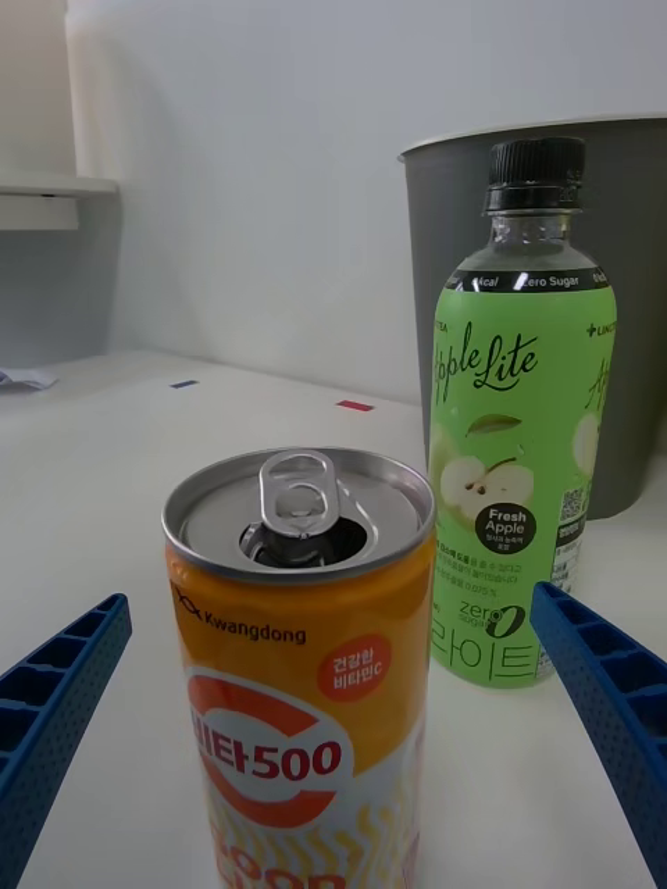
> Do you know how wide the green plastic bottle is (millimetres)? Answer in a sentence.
In reality, the green plastic bottle is 59 mm wide.
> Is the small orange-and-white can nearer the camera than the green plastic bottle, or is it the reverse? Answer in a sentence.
Of the small orange-and-white can and the green plastic bottle, the shallower in depth is the small orange-and-white can.
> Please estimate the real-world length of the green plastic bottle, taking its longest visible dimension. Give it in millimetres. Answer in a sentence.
At full length, the green plastic bottle measures close to 204 mm.
